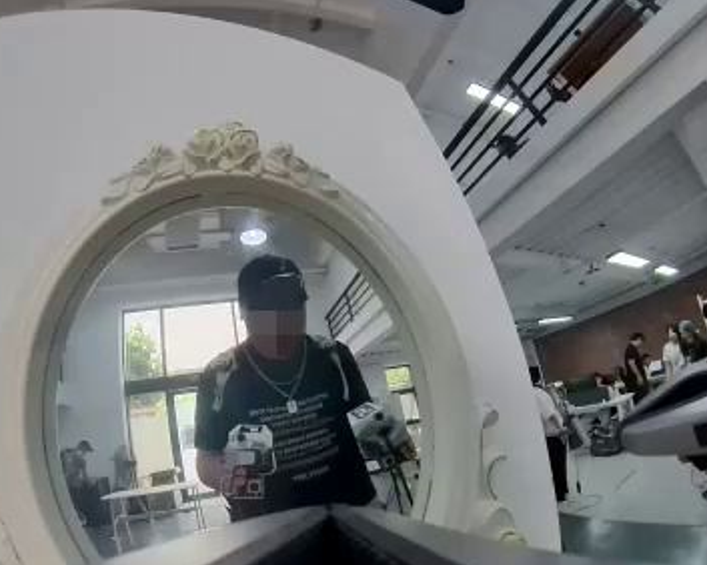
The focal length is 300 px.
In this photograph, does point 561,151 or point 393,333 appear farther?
point 561,151

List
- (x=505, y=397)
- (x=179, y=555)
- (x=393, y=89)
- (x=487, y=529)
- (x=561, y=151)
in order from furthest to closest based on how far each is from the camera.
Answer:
(x=561, y=151), (x=393, y=89), (x=505, y=397), (x=487, y=529), (x=179, y=555)

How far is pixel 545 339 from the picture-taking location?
201.54 inches

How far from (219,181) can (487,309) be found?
456 mm

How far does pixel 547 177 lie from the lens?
2.39 metres

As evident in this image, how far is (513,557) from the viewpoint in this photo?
0.164ft

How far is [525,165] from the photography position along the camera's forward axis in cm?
253.1

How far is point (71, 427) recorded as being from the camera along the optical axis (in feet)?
0.72

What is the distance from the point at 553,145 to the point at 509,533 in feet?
8.83

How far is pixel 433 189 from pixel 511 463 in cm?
50.7

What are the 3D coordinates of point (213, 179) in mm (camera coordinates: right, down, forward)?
(-170, -136, 361)

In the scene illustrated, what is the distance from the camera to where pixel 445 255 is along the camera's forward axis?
51.5 centimetres

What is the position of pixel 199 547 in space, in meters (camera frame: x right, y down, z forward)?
(-0.040, 0.067, 0.052)

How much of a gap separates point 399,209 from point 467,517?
46.2 cm

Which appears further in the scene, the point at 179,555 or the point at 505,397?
the point at 505,397

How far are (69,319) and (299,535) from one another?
367mm

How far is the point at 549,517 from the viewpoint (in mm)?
373

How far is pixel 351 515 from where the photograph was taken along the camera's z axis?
0.260 ft

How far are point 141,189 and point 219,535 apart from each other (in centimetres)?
38.3

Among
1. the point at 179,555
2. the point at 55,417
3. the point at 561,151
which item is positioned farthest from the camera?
the point at 561,151

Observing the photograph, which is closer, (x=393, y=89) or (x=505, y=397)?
(x=505, y=397)

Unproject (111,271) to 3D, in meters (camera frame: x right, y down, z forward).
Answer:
(-0.295, -0.029, 0.313)

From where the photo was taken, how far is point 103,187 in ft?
1.00
